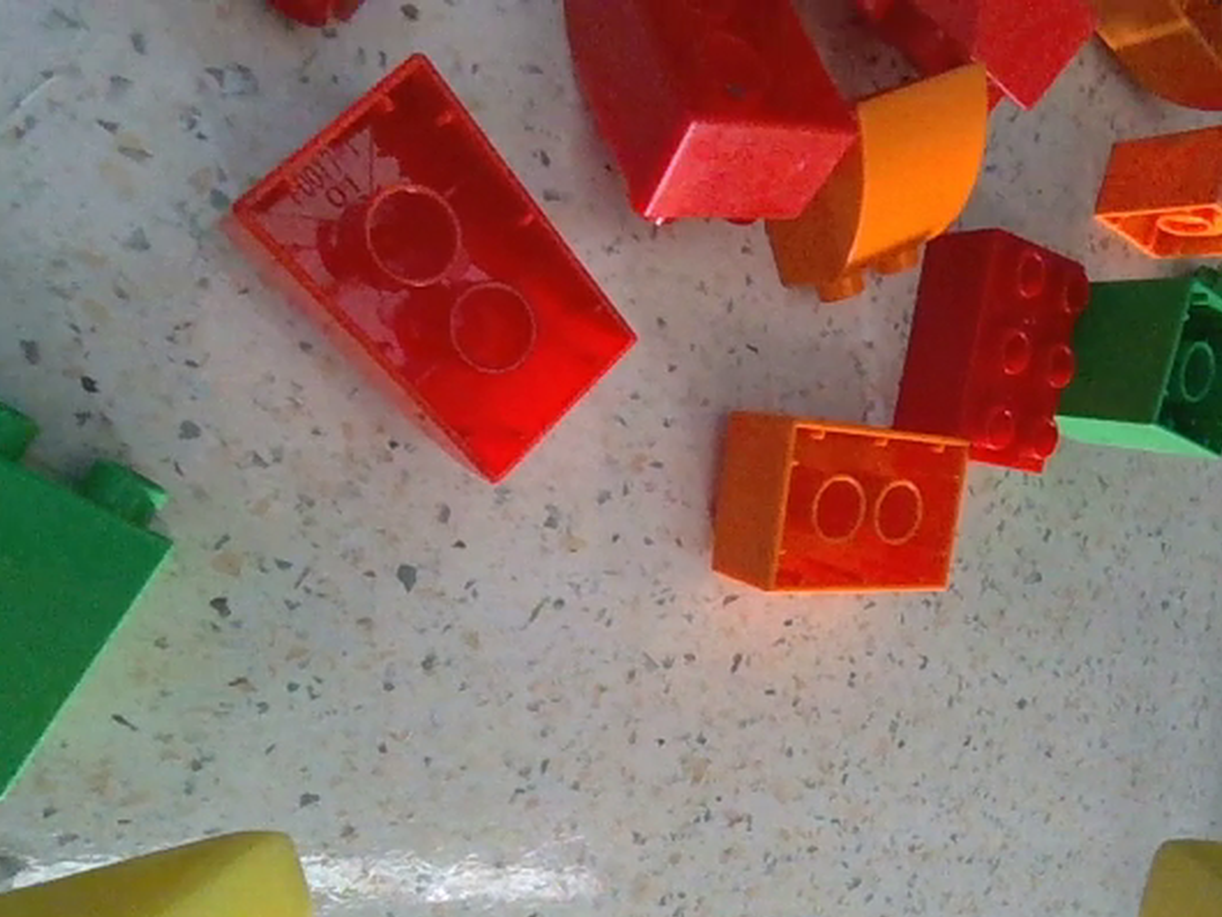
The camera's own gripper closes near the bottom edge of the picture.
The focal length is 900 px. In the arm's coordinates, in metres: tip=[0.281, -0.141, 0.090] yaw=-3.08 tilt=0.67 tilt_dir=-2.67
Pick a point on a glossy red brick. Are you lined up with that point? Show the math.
Glossy red brick: pixel (398, 220)
Where the gripper would land if lowered vertically: (454, 668)
Error right in the picture ≈ -0.011 m
Error up in the picture ≈ 0.071 m
Picture right, in the arm's axes = (cos(yaw), sin(yaw)) = (cos(-3.08), sin(-3.08)) = (-0.998, -0.062)
Picture up, in the arm's axes = (-sin(yaw), cos(yaw)) = (0.062, -0.998)
Move = error right × picture right + error up × picture up = -0.011 × (-0.998, -0.062) + 0.071 × (0.062, -0.998) = (0.015, -0.070) m
New position = tip + move = (0.281, -0.141) + (0.015, -0.070) = (0.296, -0.211) m
Length of the move = √(0.015² + (-0.070)²) = 0.072 m
Lined up (within 0.02 m)? 0.072 ≥ 0.02, so no
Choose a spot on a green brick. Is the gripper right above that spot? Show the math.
Green brick: pixel (1163, 347)
Where the gripper would land if lowered vertically: (454, 668)
Error right in the picture ≈ 0.139 m
Error up in the picture ≈ 0.055 m
Picture right, in the arm's axes = (cos(yaw), sin(yaw)) = (cos(-3.08), sin(-3.08)) = (-0.998, -0.062)
Picture up, in the arm's axes = (-sin(yaw), cos(yaw)) = (0.062, -0.998)
Move = error right × picture right + error up × picture up = 0.139 × (-0.998, -0.062) + 0.055 × (0.062, -0.998) = (-0.135, -0.064) m
New position = tip + move = (0.281, -0.141) + (-0.135, -0.064) = (0.146, -0.205) m
Length of the move = √((-0.135)² + (-0.064)²) = 0.149 m
Lined up (within 0.02 m)? 0.149 ≥ 0.02, so no
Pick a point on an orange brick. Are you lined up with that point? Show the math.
Orange brick: pixel (1188, 195)
Where the gripper would land if lowered vertically: (454, 668)
Error right in the picture ≈ 0.170 m
Error up in the picture ≈ 0.089 m
Picture right, in the arm's axes = (cos(yaw), sin(yaw)) = (cos(-3.08), sin(-3.08)) = (-0.998, -0.062)
Picture up, in the arm's axes = (-sin(yaw), cos(yaw)) = (0.062, -0.998)
Move = error right × picture right + error up × picture up = 0.170 × (-0.998, -0.062) + 0.089 × (0.062, -0.998) = (-0.164, -0.099) m
New position = tip + move = (0.281, -0.141) + (-0.164, -0.099) = (0.117, -0.240) m
Length of the move = √((-0.164)² + (-0.099)²) = 0.192 m
Lined up (within 0.02 m)? 0.192 ≥ 0.02, so no
